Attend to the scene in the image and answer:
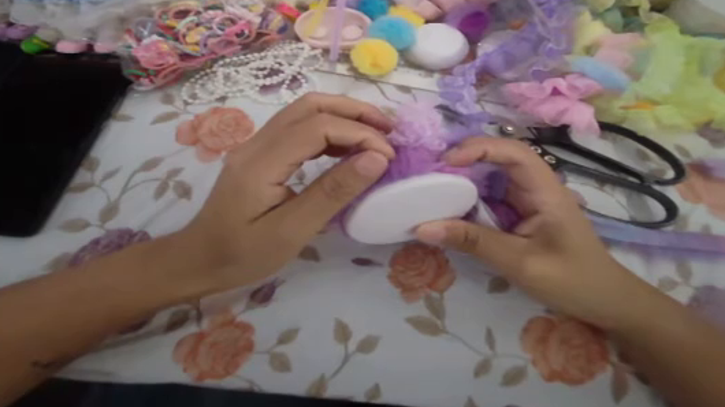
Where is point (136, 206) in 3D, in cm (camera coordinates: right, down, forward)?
(-13.6, 0.1, 27.4)

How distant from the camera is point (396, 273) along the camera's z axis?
10.87 inches

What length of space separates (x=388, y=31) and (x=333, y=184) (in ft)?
0.63

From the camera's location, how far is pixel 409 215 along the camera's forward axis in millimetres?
217

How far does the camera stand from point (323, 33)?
12.34 inches

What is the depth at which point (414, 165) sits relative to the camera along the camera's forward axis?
0.617ft

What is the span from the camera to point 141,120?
0.29m

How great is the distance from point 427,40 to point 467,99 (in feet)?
0.27

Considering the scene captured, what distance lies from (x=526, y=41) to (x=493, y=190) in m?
0.17

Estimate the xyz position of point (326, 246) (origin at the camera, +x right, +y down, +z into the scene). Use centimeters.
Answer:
(-2.1, 3.1, 27.6)

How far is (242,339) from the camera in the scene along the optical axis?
0.874 feet

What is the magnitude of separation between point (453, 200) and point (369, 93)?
0.14 meters

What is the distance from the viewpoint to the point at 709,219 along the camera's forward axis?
31.6cm

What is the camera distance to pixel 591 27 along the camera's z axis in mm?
283

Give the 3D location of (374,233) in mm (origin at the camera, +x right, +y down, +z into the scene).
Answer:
(6, 17, 221)

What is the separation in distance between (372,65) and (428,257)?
174 mm

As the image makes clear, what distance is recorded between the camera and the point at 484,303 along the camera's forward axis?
276mm
